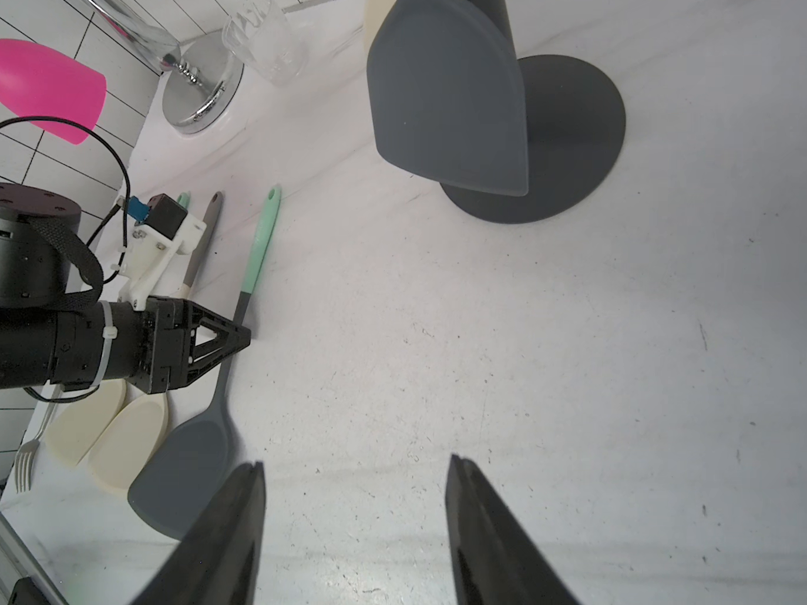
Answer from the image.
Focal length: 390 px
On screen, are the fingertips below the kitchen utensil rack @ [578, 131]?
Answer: Yes.
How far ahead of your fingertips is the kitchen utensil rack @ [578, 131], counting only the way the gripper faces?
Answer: 24.1 centimeters more.
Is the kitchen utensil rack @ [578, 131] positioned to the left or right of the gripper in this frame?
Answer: Looks like right.
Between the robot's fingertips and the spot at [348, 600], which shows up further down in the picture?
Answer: The spot at [348, 600] is further down in the picture.
